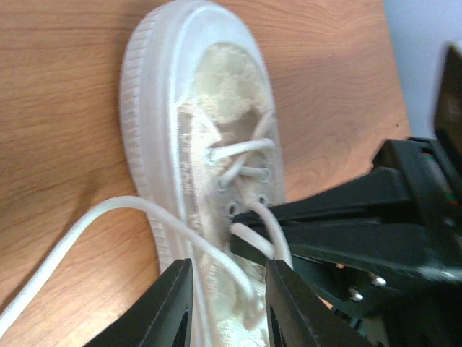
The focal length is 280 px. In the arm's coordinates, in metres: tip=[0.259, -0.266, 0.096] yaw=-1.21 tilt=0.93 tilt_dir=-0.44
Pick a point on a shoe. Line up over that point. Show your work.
Shoe: at (199, 123)
Going straight down, the gripper lands at: (125, 254)
Gap right in the image ~ 0.012 m
Gap up in the image ~ 0.065 m
Image right, in the arm's axes = (cos(yaw), sin(yaw)) = (cos(-1.21), sin(-1.21)) = (0.353, -0.936)
Image up, in the arm's axes = (-sin(yaw), cos(yaw)) = (0.936, 0.353)
Move = gap right * image right + gap up * image up = 0.012 * (0.353, -0.936) + 0.065 * (0.936, 0.353) = (0.065, 0.012) m
New position = tip + move = (0.259, -0.266) + (0.065, 0.012) = (0.324, -0.254) m
Length of the move = sqrt(0.065**2 + 0.012**2) = 0.066 m
Already lined up (within 0.02 m)? 0.066 >= 0.02, so no
